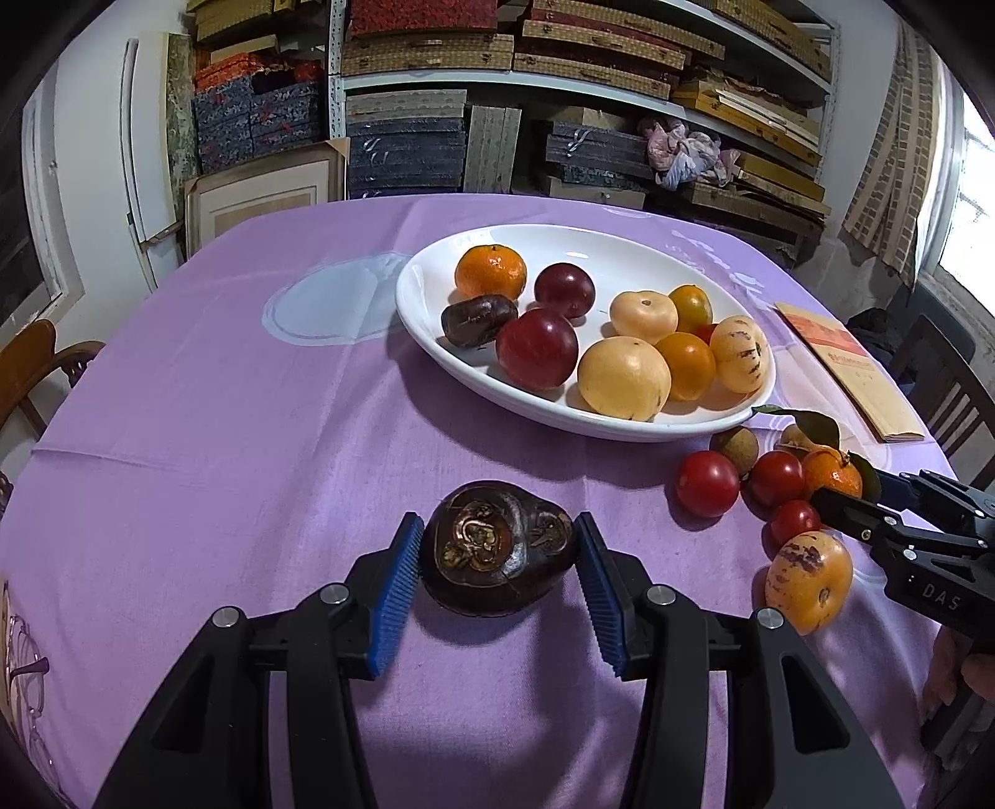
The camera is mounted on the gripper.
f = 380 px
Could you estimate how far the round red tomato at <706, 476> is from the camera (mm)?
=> 148 mm
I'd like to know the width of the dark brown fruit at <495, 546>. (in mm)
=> 41 mm
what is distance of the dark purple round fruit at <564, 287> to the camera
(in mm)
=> 229 mm
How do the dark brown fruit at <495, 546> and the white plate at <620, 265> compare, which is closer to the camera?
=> the dark brown fruit
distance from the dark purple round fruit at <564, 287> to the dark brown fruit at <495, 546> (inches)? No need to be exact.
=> 7 in
